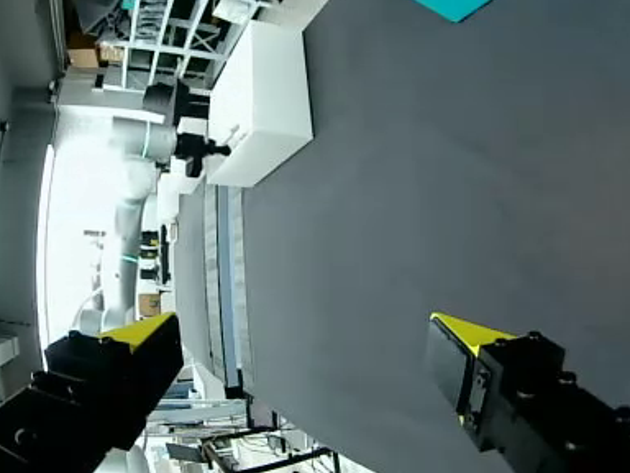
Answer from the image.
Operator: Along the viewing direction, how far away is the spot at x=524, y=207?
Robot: It's 12.8 in away.
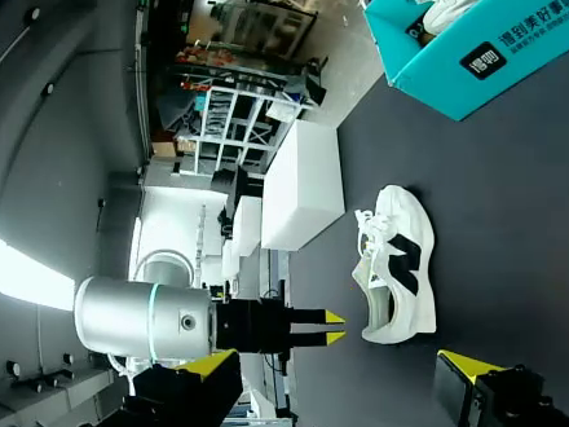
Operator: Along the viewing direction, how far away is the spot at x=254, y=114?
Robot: It's 153.5 in away.
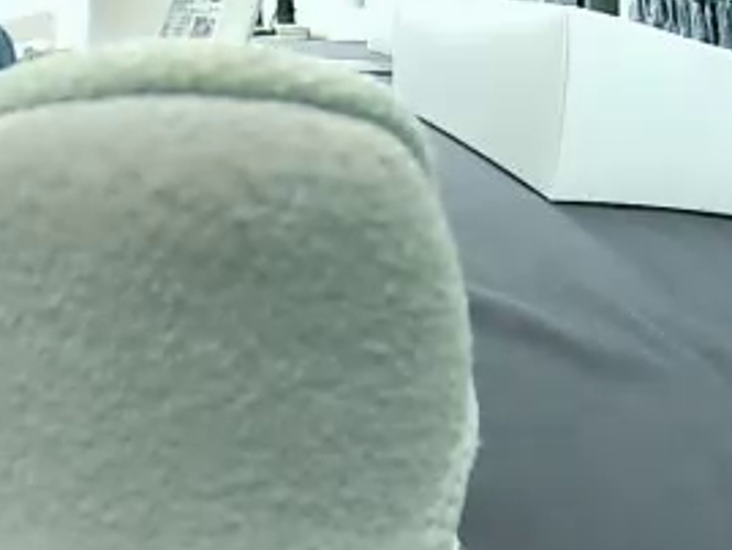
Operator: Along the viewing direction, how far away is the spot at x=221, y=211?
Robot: It's 1.8 in away.
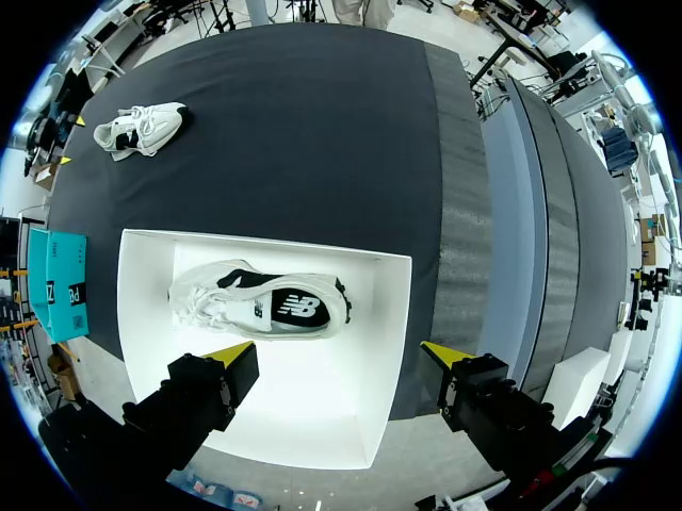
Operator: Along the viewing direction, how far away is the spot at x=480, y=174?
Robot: It's 15.2 in away.
